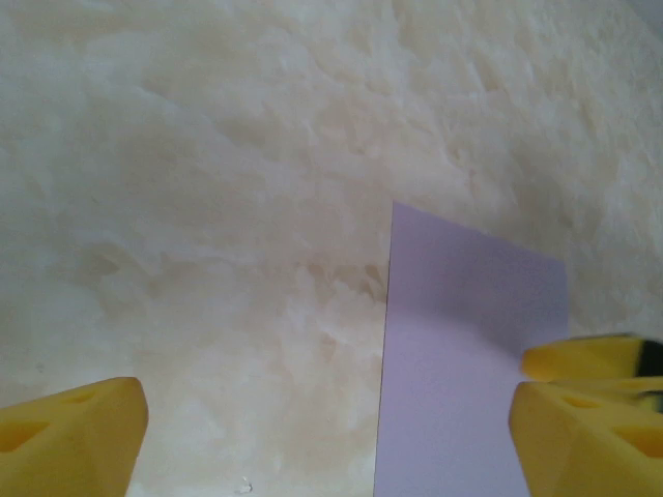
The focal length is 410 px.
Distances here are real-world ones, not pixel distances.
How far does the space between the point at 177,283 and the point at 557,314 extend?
296 mm

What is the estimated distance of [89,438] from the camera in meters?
0.07

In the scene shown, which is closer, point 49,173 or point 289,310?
point 49,173

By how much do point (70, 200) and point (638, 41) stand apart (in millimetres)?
683

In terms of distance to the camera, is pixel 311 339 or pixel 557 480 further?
pixel 311 339

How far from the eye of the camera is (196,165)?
0.592 feet

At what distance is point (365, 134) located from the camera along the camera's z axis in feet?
0.78

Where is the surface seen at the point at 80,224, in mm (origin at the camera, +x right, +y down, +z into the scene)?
(-92, -11, 153)

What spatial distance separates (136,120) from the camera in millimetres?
169

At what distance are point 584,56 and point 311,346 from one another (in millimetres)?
447

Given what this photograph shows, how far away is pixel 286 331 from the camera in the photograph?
0.19m

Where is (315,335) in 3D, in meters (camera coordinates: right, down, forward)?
(-0.005, 0.041, 0.201)

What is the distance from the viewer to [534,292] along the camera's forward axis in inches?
12.25

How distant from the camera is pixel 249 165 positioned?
19.5 cm

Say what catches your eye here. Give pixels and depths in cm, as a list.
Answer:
- paper (456,373): 25.2 cm

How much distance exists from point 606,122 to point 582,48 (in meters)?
0.08

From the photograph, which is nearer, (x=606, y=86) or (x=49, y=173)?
(x=49, y=173)

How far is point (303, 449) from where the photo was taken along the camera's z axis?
0.19 m
